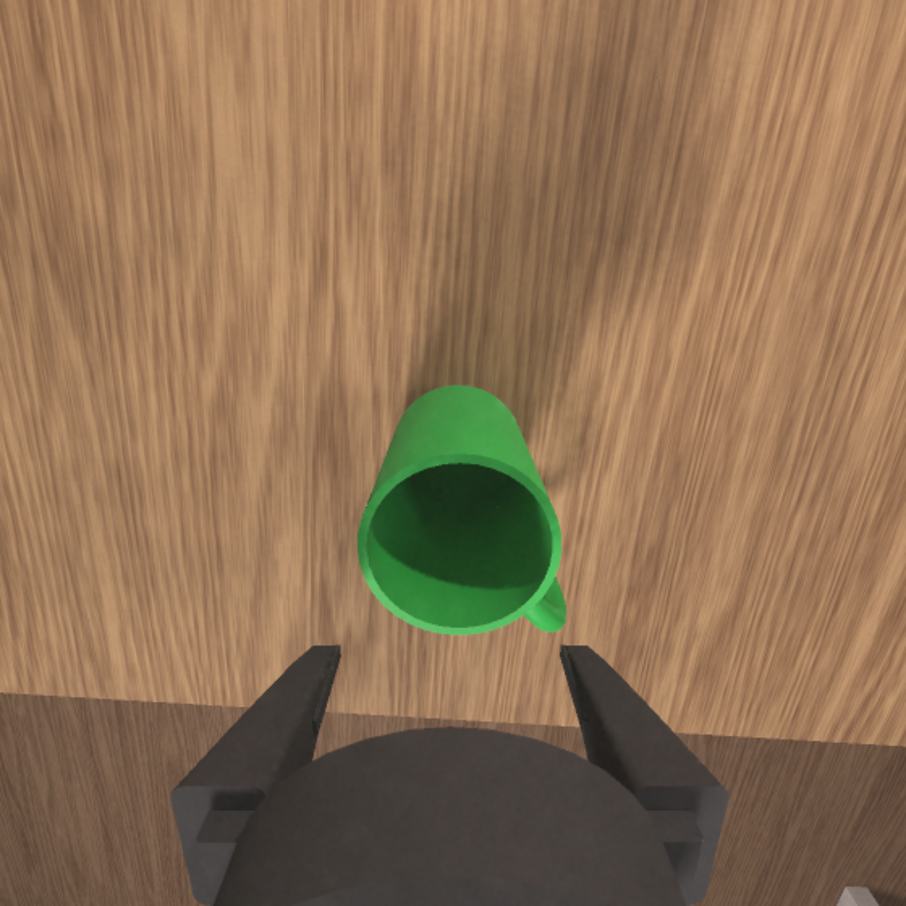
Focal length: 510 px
How far to the side of the end effector does the mug at pixel <461, 521> lie in mm?
5 to the right
Is the point at <427, 314> less than 300 mm from the gripper's fingertips? Yes or no?
Yes
What left-right and up-down translation of the end effector aligns it with the point at <539, 427>, leaving depth alone in mm?
45 to the right; 35 up
What is the distance that the fingertips are from the point at <351, 246> in mm?
176
